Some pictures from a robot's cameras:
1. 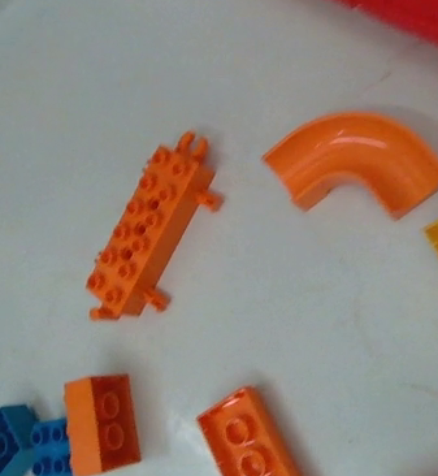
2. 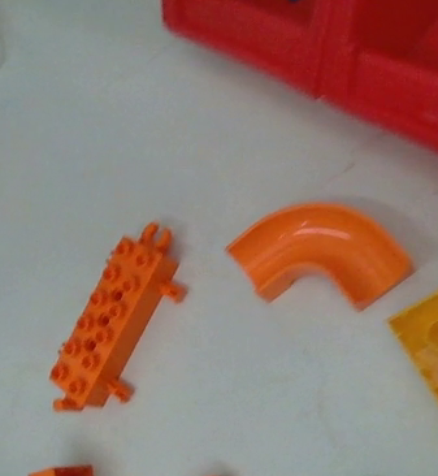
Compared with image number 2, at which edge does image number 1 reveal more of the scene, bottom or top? Bottom.
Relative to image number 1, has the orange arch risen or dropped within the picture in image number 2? Dropped.
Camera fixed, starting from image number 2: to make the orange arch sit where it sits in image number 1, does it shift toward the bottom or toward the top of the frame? Toward the top.
